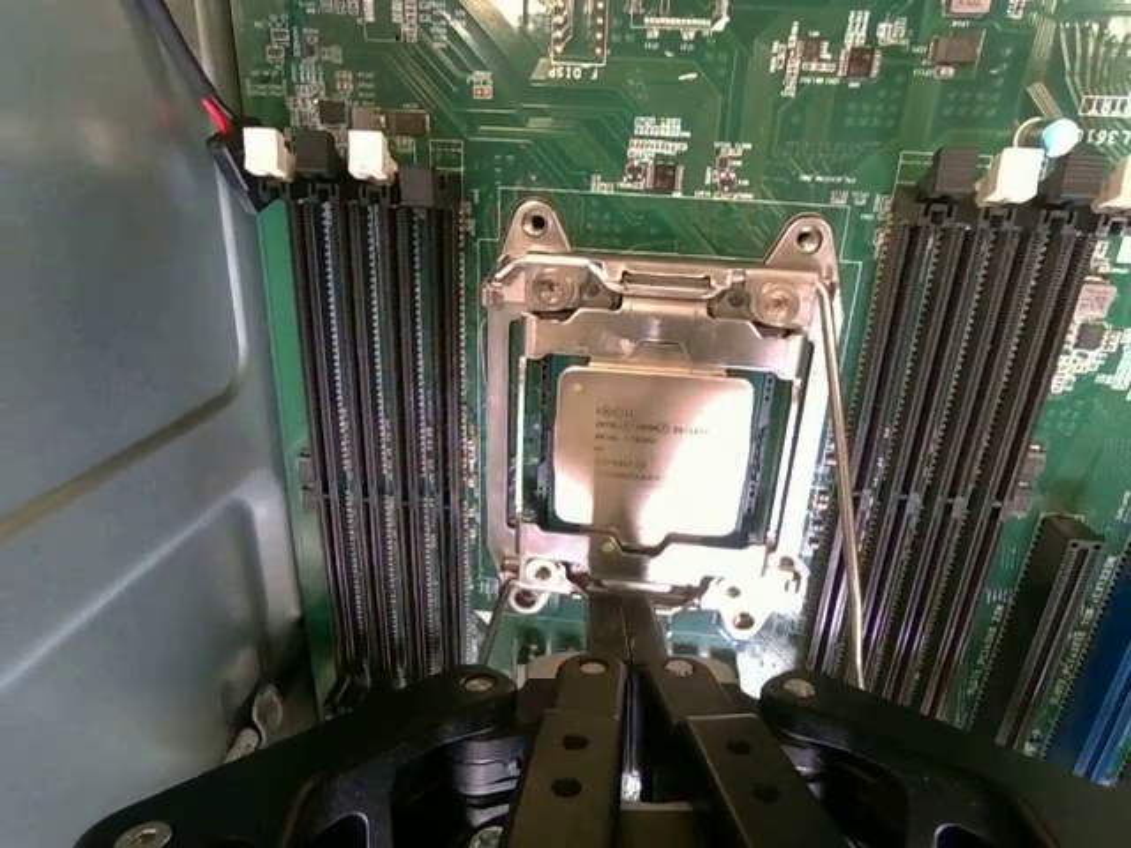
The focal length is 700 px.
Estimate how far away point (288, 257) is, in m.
0.15
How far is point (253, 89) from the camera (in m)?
0.14
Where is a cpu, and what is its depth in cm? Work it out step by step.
Position in the image: (658, 451)
Edge pixels: (553, 453), (744, 468)
Span in the image = √((744 − 553)² + (468 − 453)²) = 192 px
Real span ≈ 4.2 cm
Depth = focal length × real span / span in the image = 700 × 4.2 / 192 = 15.3 cm
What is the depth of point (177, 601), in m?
0.14
